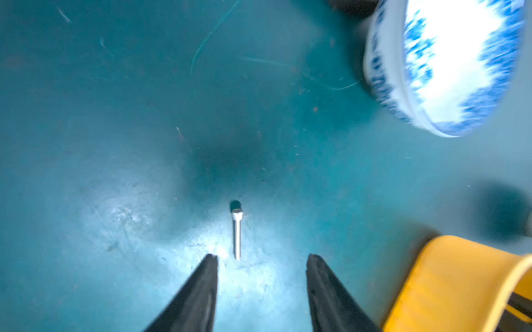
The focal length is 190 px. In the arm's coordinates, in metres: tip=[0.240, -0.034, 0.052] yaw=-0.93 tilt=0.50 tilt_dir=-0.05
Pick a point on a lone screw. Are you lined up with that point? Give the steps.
Lone screw: at (237, 234)
Going straight down, the gripper lands at: (244, 229)
Gap right in the image: about -0.005 m
Gap up in the image: about -0.002 m
Image right, in the arm's axes = (cos(yaw), sin(yaw)) = (cos(-0.93), sin(-0.93)) = (0.598, -0.802)
Image up, in the arm's axes = (-sin(yaw), cos(yaw)) = (0.802, 0.598)
Move = gap right * image right + gap up * image up = -0.005 * (0.598, -0.802) + (-0.002) * (0.802, 0.598) = (-0.005, 0.003) m
Goal = tip + move = (0.240, -0.034) + (-0.005, 0.003) = (0.235, -0.031) m
Length of the move = sqrt((-0.005)^2 + 0.003^2) = 0.006 m
Lined up (within 0.02 m)? 0.006 < 0.02, so yes
